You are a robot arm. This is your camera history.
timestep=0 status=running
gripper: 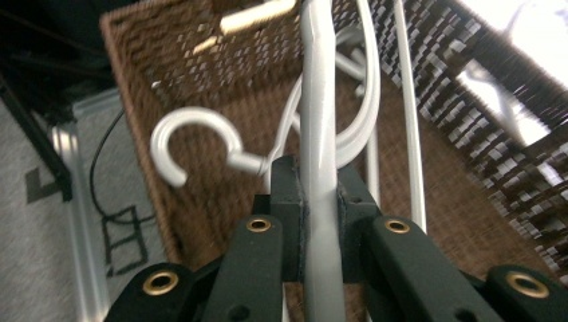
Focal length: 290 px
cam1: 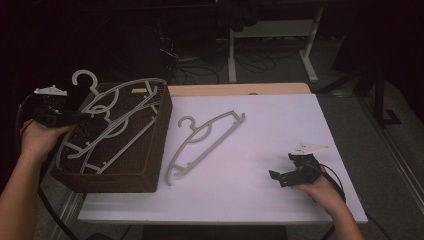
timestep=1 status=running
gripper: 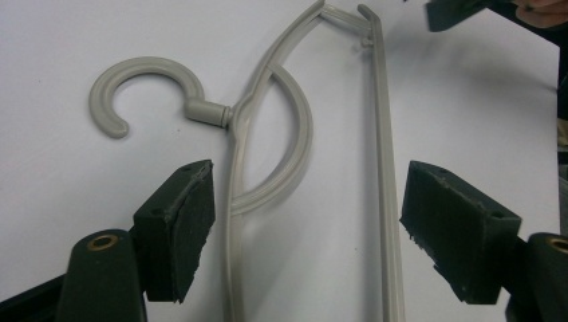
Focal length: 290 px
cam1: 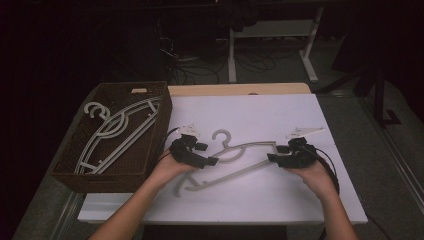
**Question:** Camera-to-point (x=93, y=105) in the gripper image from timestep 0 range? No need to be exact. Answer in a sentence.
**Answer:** Its depth is about 1.22 metres.

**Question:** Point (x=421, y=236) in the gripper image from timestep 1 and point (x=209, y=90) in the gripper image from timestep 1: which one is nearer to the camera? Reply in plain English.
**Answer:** Point (x=421, y=236) in the gripper image from timestep 1, by the look of it.

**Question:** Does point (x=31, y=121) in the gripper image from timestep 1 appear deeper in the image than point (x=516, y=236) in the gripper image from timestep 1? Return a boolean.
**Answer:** true

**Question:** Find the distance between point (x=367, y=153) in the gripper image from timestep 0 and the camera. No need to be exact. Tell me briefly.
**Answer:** 0.29 metres from the camera.

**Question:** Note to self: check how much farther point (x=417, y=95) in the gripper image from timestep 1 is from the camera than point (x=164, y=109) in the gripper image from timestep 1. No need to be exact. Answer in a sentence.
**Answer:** It's 0.07 metres deeper.

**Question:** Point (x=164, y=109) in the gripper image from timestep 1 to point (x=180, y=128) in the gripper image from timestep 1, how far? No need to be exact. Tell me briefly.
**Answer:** About 0.02 metres, straight-line.

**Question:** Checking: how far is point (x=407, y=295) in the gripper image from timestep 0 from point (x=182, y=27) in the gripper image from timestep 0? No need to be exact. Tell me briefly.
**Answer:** Best guess: 0.28 metres.

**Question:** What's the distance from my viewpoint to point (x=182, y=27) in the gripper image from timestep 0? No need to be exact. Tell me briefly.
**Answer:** About 0.26 metres from the camera.

